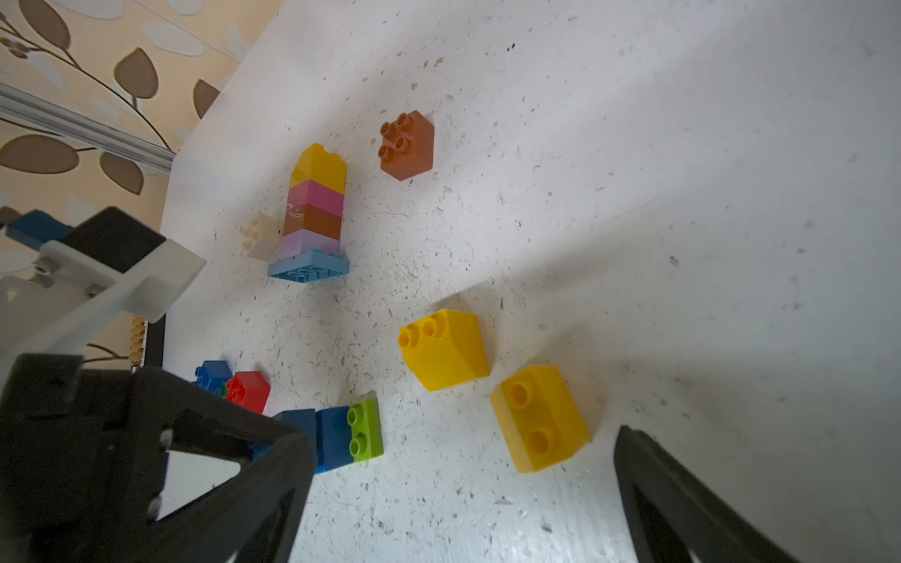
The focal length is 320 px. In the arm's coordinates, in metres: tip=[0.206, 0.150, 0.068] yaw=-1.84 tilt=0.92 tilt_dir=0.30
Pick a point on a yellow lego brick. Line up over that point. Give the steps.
Yellow lego brick: pixel (542, 425)
Spot straight below the gripper: (513, 436)
Error right in the image ~ 0.012 m
Error up in the image ~ 0.004 m
Image right, in the arm's axes = (cos(yaw), sin(yaw)) = (cos(-1.84), sin(-1.84)) = (-0.266, -0.964)
Image up, in the arm's axes = (-sin(yaw), cos(yaw)) = (0.964, -0.266)
Move = error right * image right + error up * image up = 0.012 * (-0.266, -0.964) + 0.004 * (0.964, -0.266) = (0.001, -0.013) m
Target = tip + move = (0.206, 0.150) + (0.001, -0.013) = (0.207, 0.137) m
Distance to move = sqrt(0.001**2 + (-0.013)**2) = 0.013 m
Lined up before moving (within 0.02 m)? 0.013 < 0.02, so yes
